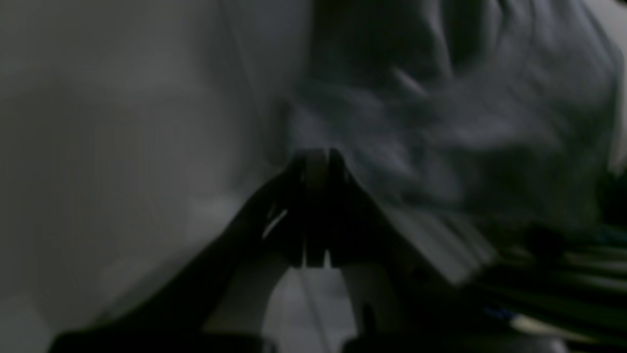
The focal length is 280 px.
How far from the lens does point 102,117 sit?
0.12 m

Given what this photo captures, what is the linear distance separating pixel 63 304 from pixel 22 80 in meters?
0.09

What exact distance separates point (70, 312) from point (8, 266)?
0.03 m

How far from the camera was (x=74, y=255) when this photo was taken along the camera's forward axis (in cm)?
11.1

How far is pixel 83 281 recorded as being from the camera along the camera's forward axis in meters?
0.11

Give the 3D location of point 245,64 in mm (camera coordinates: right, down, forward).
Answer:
(-35, -58, 146)

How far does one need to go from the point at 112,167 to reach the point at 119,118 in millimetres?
22

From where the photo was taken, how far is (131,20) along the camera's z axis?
0.12 meters

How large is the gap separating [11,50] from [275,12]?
0.12m

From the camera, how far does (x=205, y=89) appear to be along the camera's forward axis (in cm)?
13.5

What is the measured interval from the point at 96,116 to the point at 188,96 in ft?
0.12

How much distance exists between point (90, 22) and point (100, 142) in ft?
0.17

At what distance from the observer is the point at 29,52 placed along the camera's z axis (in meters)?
0.11

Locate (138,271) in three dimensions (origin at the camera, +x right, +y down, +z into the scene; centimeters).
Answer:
(-7.6, 4.1, 12.0)

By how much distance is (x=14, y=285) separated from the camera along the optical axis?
0.10m

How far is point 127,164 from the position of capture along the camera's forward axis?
0.395 feet

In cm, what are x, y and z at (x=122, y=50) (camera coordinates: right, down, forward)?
(-8.4, -5.6, 12.3)

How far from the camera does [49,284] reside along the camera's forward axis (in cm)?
10.7
